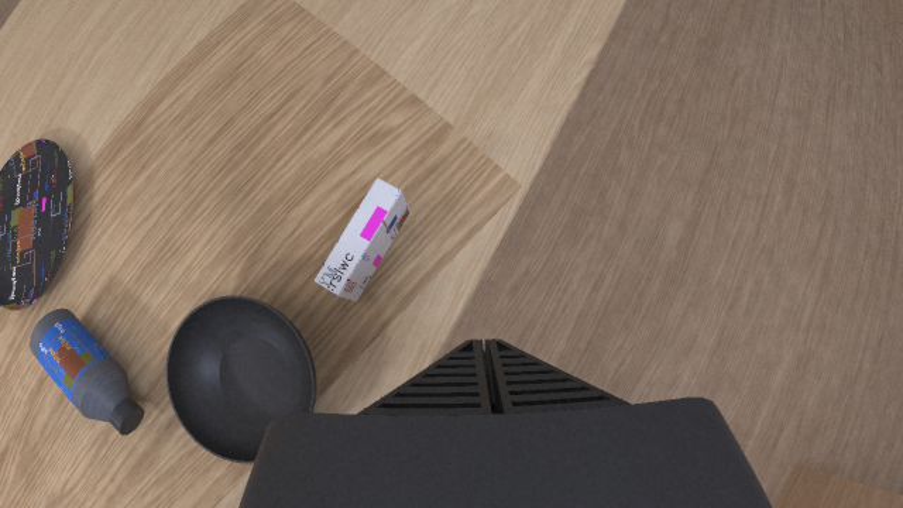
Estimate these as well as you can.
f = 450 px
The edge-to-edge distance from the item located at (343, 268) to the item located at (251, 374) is 35 mm.
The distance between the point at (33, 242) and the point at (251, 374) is 301 mm.
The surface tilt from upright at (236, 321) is 55°.
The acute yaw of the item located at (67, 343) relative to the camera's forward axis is 63°.
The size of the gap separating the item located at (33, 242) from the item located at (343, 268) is 276 mm.
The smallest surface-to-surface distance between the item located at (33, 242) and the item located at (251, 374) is 173 mm.
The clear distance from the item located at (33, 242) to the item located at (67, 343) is 45 mm.
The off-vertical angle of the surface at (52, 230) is 90°.
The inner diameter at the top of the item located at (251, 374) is 117 mm.
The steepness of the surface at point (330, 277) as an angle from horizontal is 0°.
